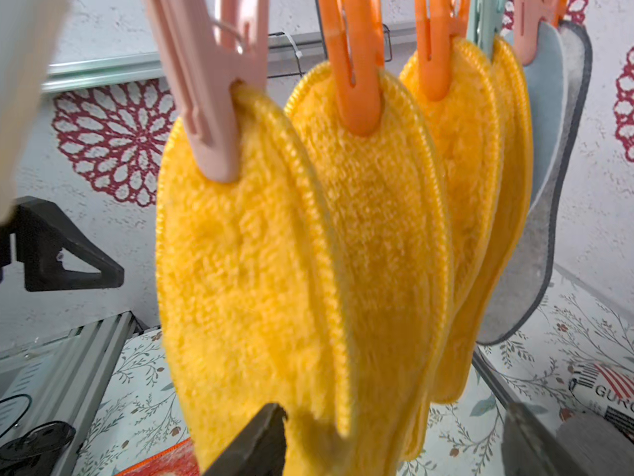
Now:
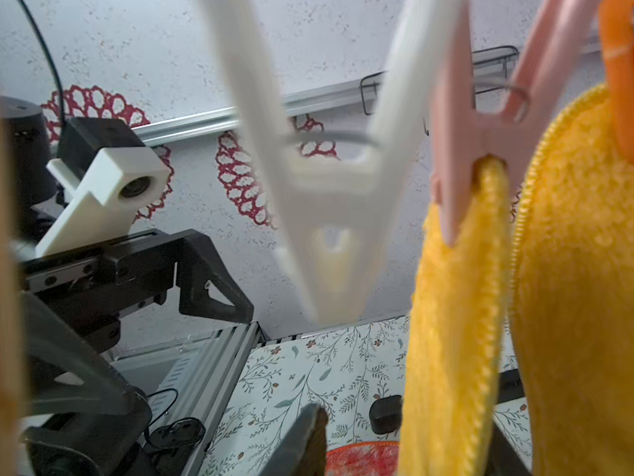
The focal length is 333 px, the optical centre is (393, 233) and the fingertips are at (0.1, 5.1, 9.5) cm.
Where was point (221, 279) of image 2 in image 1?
[78, 245]
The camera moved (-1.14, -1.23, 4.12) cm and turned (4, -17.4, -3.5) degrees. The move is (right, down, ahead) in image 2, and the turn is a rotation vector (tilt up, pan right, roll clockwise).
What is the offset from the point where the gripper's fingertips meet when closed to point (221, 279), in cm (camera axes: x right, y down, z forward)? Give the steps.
In image 1: (78, 245)
Lens distortion: small, but non-square pixels can throw off triangulation
Depth by eye ~ 25.9 cm
Right of the camera ~ -13.5 cm
Down from the camera ~ 3.3 cm
Offset = (right, down, depth) - fingertips = (-13.5, 3.3, 25.9) - (0.1, 5.1, 9.5) = (-13.6, -1.8, 16.4) cm
Between the fingers? no
